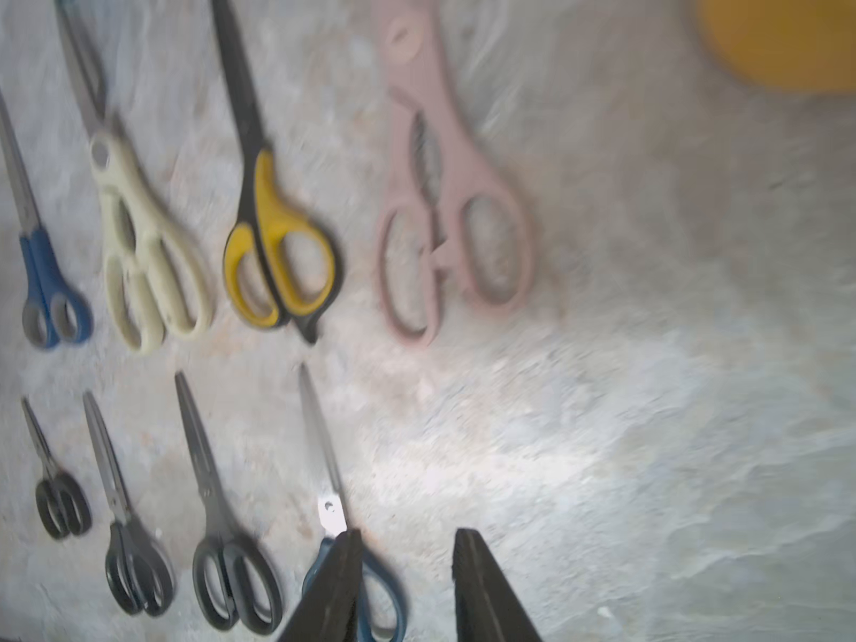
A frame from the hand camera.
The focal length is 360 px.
The broad bright blade seen at x=321, y=451 is positioned to the gripper's left.
Along the gripper's own axes, the black-handled steel scissors seen at x=228, y=547 is offset from the fingertips by 0.130 meters to the left, 0.151 meters down and 0.100 meters forward.
In the left-right direction, the dark blue scissors seen at x=53, y=304 is displaced from the claw by 0.272 meters to the left.
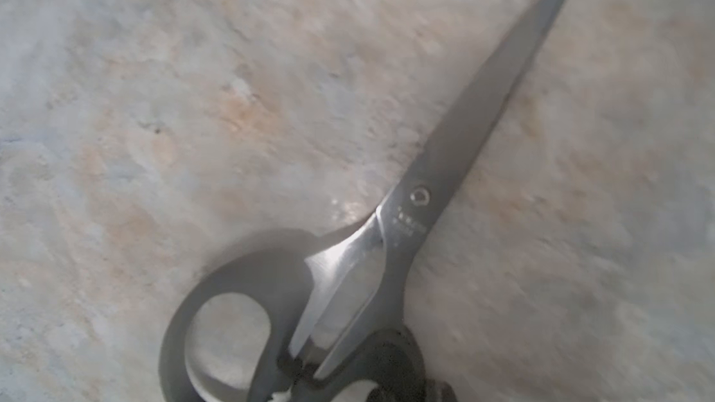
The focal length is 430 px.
The black-handled steel scissors is positioned to the gripper's left.
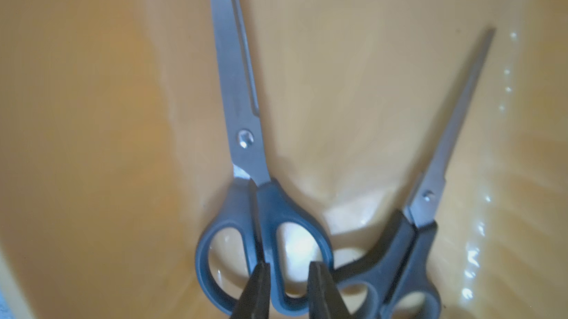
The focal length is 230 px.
The dark blue scissors seen at x=258, y=207 is positioned to the gripper's left.
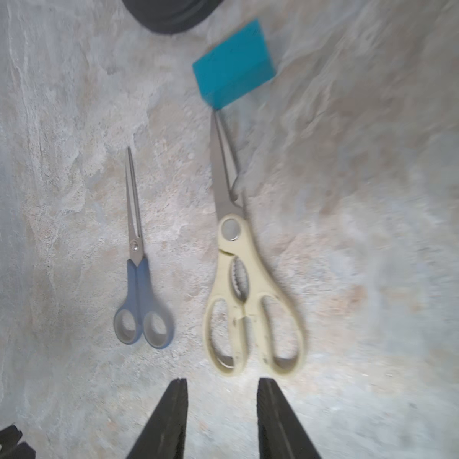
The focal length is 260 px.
The dark blue scissors is positioned to the gripper's left.
